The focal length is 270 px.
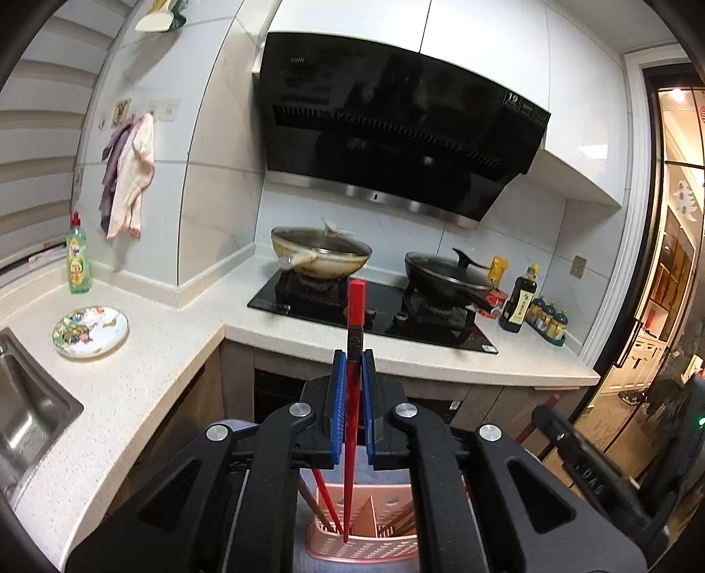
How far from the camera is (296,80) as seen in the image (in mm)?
608

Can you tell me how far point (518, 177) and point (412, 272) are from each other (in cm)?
76.0

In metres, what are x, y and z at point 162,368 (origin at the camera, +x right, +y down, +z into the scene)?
(-0.348, 0.150, 0.388)

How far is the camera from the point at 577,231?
95.8 cm

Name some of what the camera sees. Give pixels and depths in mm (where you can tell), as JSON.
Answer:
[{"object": "worktop", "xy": [154, 342], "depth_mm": 439}, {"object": "sink", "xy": [31, 409]}, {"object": "bright red chopstick", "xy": [353, 308]}, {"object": "black wok", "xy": [445, 274], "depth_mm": 774}, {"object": "green soap bottle", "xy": [79, 260]}, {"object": "black hob", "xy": [374, 313], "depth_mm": 753}]

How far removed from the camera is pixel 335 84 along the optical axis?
61.4 cm

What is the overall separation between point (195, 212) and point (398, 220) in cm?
78.7

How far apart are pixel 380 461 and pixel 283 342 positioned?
0.57m

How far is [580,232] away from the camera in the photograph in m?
0.94

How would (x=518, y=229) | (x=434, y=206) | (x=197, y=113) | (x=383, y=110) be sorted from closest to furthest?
(x=197, y=113)
(x=383, y=110)
(x=434, y=206)
(x=518, y=229)

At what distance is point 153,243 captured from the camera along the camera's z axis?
0.54 metres

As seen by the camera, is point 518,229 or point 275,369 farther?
point 518,229

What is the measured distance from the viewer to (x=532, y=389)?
2.253 feet

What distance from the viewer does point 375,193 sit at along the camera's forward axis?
99.4 cm

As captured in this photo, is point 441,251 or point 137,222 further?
point 441,251

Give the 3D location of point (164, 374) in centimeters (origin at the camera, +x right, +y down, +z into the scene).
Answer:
(-33.6, 15.7, 37.7)

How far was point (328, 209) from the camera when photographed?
108.2 centimetres

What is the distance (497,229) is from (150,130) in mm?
1332
